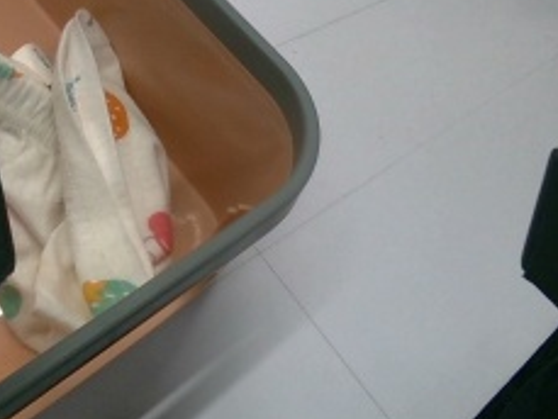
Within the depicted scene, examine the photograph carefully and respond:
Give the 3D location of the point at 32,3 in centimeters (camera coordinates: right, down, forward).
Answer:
(-12.4, -10.4, 25.6)

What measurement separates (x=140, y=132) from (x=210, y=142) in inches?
1.09

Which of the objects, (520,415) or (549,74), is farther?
(549,74)

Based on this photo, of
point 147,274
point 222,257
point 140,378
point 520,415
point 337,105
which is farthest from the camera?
point 337,105

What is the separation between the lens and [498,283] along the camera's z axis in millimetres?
264

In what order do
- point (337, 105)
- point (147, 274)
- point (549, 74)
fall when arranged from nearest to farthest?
point (147, 274)
point (337, 105)
point (549, 74)

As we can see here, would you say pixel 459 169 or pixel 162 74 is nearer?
pixel 162 74

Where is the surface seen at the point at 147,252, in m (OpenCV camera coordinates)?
(-0.045, 0.014, 0.176)

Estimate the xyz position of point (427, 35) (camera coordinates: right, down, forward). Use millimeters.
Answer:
(91, -108, 339)

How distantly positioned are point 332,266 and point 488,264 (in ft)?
0.273

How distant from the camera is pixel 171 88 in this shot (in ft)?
0.685

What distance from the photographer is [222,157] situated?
20.5 centimetres

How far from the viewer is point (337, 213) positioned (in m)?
0.254

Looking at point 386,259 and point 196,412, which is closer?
point 196,412

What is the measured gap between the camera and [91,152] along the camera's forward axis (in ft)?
0.579

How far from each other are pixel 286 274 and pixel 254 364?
0.042 metres

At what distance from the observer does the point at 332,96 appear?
11.41 inches

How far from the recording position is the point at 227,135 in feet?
0.645

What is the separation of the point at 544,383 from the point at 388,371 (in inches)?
3.33

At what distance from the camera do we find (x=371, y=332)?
0.753ft

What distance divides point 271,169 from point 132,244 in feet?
0.174

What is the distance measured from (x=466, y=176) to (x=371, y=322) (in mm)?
107

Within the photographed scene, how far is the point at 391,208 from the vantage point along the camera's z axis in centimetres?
26.5
